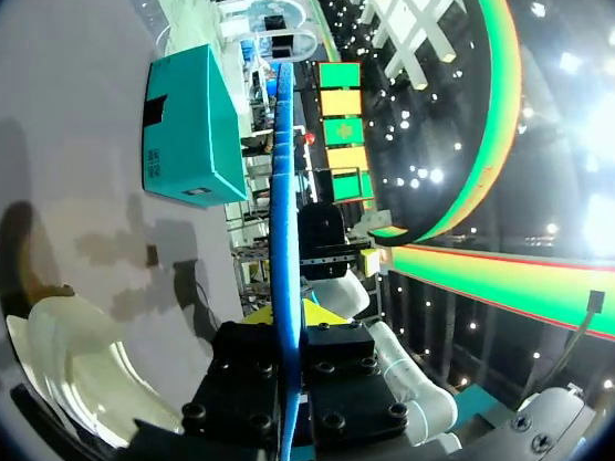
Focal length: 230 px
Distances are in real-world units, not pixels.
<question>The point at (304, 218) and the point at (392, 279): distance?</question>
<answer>7.087 m.</answer>
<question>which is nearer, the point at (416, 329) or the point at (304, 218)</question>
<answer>The point at (304, 218).</answer>
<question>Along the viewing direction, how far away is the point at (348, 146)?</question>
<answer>6.570 m.</answer>
